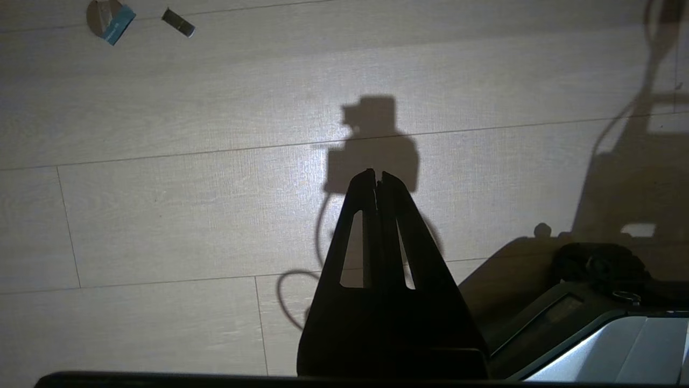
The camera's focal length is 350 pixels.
In this picture, how far from the camera is the spot at <170, 314>? -> That's 57.4 cm.
I'd like the distance from the camera to the spot at <143, 279>. -> Roughly 56.8 cm.
What is the depth value of the spot at <22, 135>? -> The depth is 53.7 cm.
